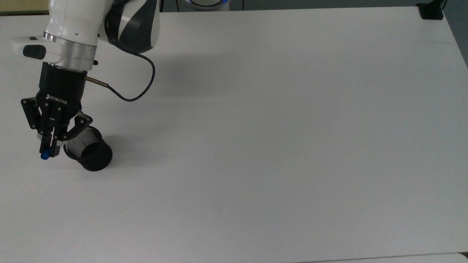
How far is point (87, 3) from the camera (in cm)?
53.7
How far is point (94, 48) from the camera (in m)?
0.585
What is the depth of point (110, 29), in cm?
62.3
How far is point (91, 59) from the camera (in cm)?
58.7
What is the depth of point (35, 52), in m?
0.529
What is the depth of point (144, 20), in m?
0.619
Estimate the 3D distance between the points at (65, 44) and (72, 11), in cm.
5.5
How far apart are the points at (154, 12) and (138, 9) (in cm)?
3.2
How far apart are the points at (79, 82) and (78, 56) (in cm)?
5.1
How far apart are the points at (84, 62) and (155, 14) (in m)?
0.167
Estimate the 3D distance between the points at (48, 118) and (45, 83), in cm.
7.6
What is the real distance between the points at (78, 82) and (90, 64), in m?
0.040
